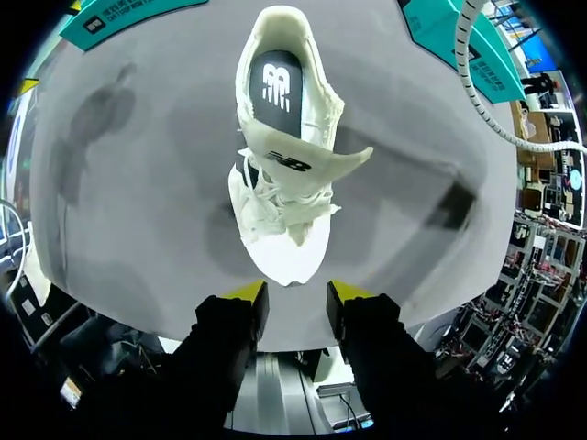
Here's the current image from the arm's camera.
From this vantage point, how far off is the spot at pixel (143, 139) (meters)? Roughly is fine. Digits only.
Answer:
0.20
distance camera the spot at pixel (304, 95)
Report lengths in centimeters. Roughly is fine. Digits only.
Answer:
18
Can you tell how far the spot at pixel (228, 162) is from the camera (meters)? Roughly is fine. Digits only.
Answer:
0.22
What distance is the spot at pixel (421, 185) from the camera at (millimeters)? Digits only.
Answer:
271
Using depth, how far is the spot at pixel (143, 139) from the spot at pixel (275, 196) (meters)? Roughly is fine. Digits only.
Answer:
0.22
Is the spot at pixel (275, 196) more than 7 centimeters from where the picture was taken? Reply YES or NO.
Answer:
YES
